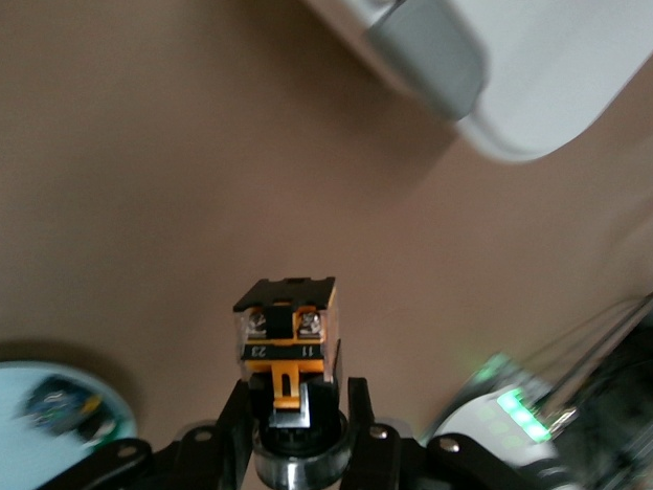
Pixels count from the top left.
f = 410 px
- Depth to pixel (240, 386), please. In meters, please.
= 0.155
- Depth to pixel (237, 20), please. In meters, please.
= 0.285
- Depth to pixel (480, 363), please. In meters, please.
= 0.567
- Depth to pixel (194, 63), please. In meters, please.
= 0.287
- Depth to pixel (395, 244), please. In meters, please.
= 0.421
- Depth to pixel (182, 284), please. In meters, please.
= 0.355
